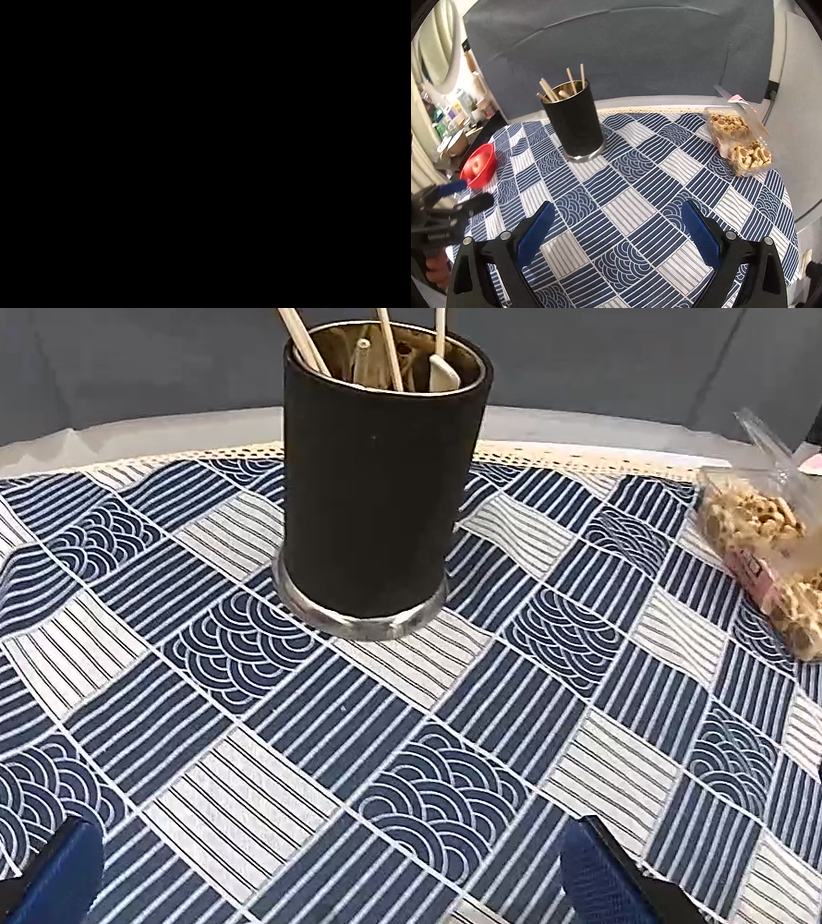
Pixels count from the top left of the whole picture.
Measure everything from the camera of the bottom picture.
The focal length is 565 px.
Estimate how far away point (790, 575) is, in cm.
37.0
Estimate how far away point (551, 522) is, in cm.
41.5
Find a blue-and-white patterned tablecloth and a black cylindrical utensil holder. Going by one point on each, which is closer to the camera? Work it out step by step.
Blue-and-white patterned tablecloth: pixel (332, 783), depth: about 31.8 cm
Black cylindrical utensil holder: pixel (378, 487), depth: about 26.0 cm
Comparison: 26.0 < 31.8
Closer to the camera: black cylindrical utensil holder
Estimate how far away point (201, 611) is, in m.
0.359
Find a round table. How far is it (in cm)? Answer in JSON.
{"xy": [516, 455], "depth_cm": 44.5}
